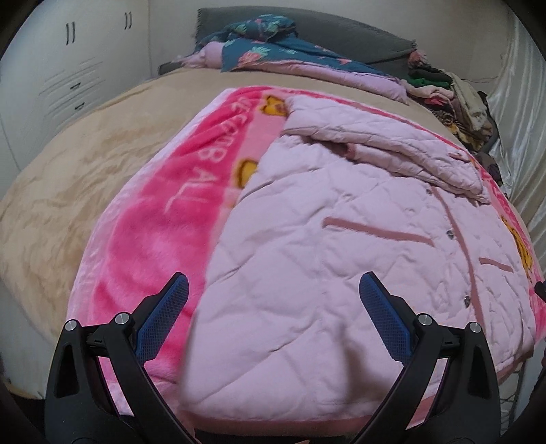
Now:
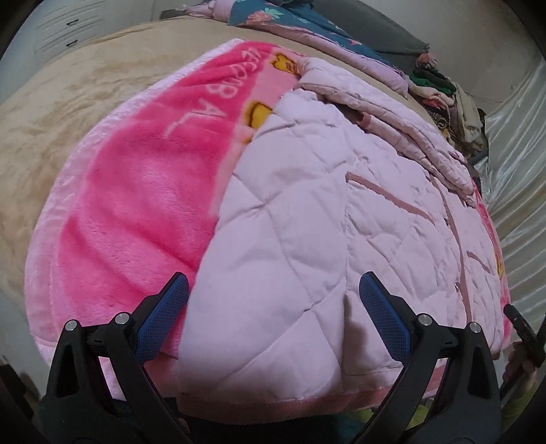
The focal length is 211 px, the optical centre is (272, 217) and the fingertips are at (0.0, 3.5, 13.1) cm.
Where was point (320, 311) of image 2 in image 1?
[289, 350]
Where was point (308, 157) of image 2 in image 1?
[282, 214]
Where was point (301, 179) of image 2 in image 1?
[273, 238]
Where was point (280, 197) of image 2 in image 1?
[252, 259]
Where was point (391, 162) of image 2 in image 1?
[381, 188]
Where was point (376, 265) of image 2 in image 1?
[351, 305]
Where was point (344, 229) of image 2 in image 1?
[318, 275]
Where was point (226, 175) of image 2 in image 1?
[214, 242]
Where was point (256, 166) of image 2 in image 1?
[235, 232]
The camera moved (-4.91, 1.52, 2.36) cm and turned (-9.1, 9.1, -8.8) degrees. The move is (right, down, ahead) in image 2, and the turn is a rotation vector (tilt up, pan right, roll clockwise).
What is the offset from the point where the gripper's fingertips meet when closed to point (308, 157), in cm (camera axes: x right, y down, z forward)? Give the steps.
Match in image 1: (282, 214)
Lens distortion: small
Corrected for the turn = (282, 214) rotated by (9.1, -9.1, 8.8) degrees = (251, 179)
Shift in x = 251 - 308 = -57 px
Pixels from centre = 251 - 272 = -21 px
Depth = (focal length * move right - pixels from centre * move ahead) / shift = (211 * (-4.91) - (-21) * 2.36) / (-57) = (-1036.01 - (-49.56)) / (-57) = -986.45 / (-57) = 17.3 cm
Right of the camera ≈ 3.1 cm
Down from the camera ≈ -5.1 cm
From the fingertips = (right, down, depth) - fingertips = (3.1, -5.1, 17.3) - (0.0, 3.5, 13.1) = (3.1, -8.6, 4.2) cm
Is that point where the fingertips would close? no
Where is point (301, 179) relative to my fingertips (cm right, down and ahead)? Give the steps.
Match in image 1: (273, 238)
Lens distortion: small
Corrected for the turn = (273, 238) rotated by (9.1, -9.1, 8.8) degrees = (239, 202)
Shift in x = 239 - 301 = -62 px
Pixels from centre = 239 - 272 = -33 px
Depth = (focal length * move right - pixels from centre * move ahead) / shift = (211 * (-4.91) - (-33) * 2.36) / (-62) = (-1036.01 - (-77.88)) / (-62) = -958.13 / (-62) = 15.5 cm
Right of the camera = (x - centre x) * depth / focal length = (301 - 272) * 15.5 / 211 = 2.1 cm
Down from the camera = (y - centre y) * depth / focal length = (179 - 217) * 15.5 / 211 = -2.8 cm
From the fingertips = (right, down, depth) - fingertips = (2.1, -2.8, 15.5) - (0.0, 3.5, 13.1) = (2.1, -6.3, 2.4) cm
Is that point where the fingertips would close? no
